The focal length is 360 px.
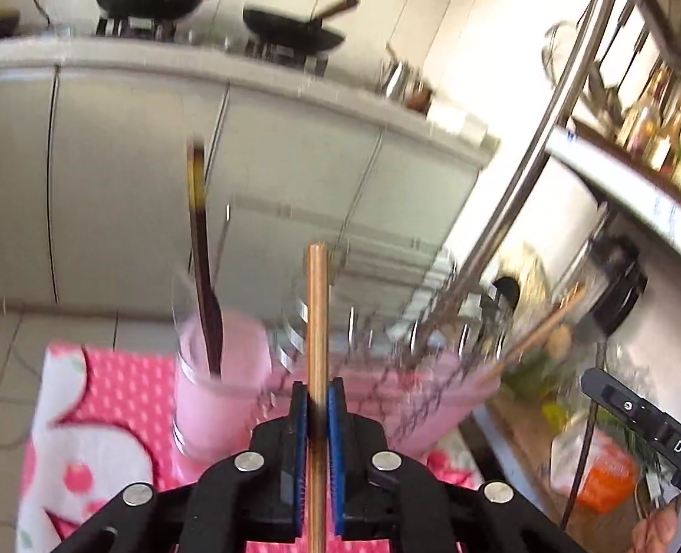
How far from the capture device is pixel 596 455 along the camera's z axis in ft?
1.144

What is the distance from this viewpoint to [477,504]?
0.065 meters

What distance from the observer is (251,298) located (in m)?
1.041

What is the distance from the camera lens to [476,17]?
1028mm

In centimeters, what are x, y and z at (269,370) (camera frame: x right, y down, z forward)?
(-4.3, 5.7, 21.4)

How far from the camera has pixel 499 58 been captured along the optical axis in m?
0.960

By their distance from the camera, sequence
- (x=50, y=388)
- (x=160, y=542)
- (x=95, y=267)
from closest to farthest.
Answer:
(x=160, y=542)
(x=50, y=388)
(x=95, y=267)

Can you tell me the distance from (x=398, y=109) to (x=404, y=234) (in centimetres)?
38.9

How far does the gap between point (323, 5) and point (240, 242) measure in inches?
36.45

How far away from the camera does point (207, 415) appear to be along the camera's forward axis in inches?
8.27

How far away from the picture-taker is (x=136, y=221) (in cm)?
76.5

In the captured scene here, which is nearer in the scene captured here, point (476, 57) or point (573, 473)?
point (573, 473)

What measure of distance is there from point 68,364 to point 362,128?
2.551 ft

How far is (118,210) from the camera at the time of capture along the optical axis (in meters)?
0.729

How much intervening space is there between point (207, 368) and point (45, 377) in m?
0.241

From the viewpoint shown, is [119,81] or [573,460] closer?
[573,460]

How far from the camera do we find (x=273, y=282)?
103.0 cm

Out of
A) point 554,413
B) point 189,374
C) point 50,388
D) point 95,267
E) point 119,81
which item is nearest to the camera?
point 189,374

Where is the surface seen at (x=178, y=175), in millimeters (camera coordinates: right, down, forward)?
(-361, -233, 741)

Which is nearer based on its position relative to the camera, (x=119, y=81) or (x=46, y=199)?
(x=119, y=81)

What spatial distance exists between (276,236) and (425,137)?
18.60 inches

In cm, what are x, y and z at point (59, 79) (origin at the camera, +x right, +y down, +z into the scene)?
(-56.5, -42.2, 49.5)

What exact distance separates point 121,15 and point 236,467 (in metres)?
1.050
